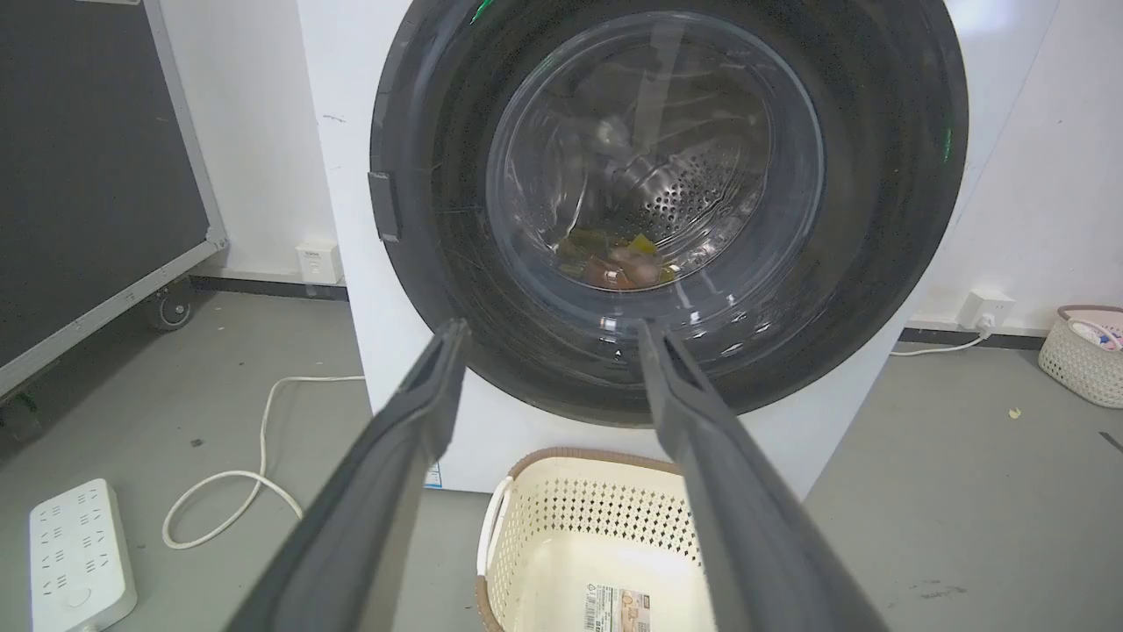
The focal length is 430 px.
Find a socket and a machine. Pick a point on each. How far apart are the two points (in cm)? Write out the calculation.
Socket: pixel (988, 301), depth ≈ 99.8 cm
Machine: pixel (614, 163), depth ≈ 42.3 cm
Difference in the image plane ≈ 99.6 cm
Depth difference = 99.8 − 42.3 = 57.5 cm
Distance = √(difference in the image plane² + depth difference²) = √(99.6² + 57.5²) = 115.0 cm
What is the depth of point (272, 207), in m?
1.011
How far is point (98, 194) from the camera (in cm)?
72.9
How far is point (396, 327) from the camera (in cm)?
48.8
